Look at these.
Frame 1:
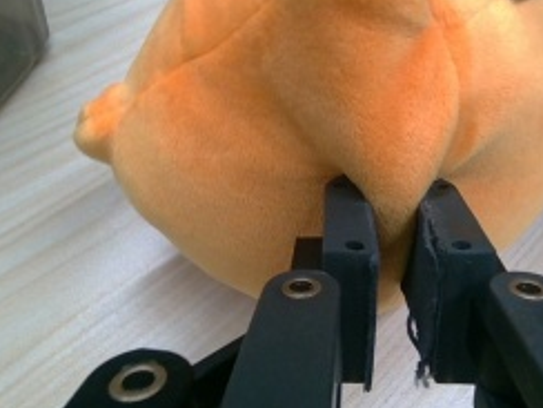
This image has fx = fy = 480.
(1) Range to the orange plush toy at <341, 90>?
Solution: Seen from the camera, the orange plush toy at <341, 90> lies at a depth of 8.4 centimeters.
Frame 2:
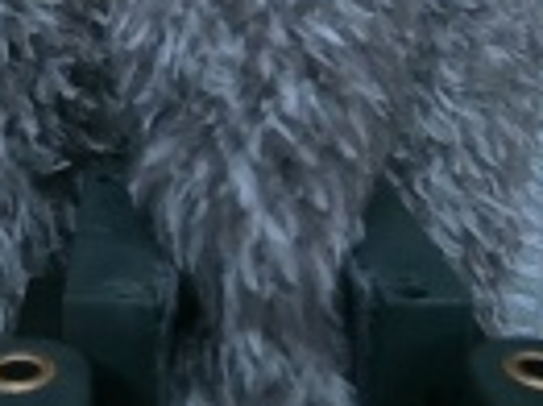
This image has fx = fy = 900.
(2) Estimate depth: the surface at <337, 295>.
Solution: The distance from the camera to the surface at <337, 295> is 8.0 centimeters.
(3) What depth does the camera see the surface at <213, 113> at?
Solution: Looking through the camera, the surface at <213, 113> is about 8.1 centimeters away.
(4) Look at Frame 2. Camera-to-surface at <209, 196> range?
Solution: The camera sees the surface at <209, 196> at a depth of 7.9 centimeters.
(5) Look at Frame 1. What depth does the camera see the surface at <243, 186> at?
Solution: Along the camera's viewing axis, the surface at <243, 186> is 10.1 centimeters out.
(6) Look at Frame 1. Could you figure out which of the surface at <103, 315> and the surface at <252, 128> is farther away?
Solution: Out of the surface at <103, 315> and the surface at <252, 128>, the one further from the camera is the surface at <103, 315>.
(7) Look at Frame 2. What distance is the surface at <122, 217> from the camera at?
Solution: The distance between the camera and the surface at <122, 217> comes out to 8.5 centimeters.
